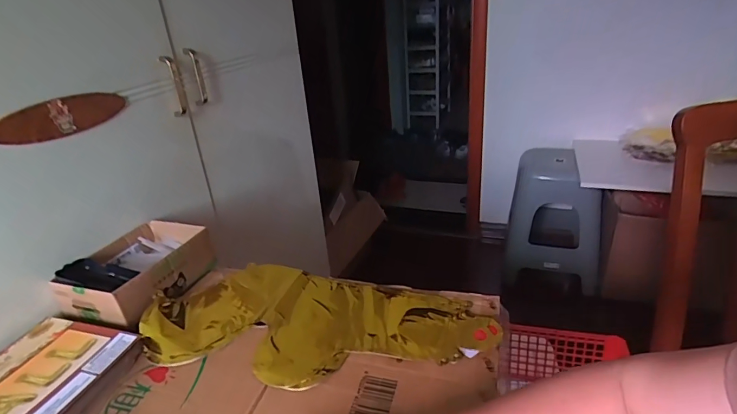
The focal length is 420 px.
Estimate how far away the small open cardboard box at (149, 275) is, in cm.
63.6
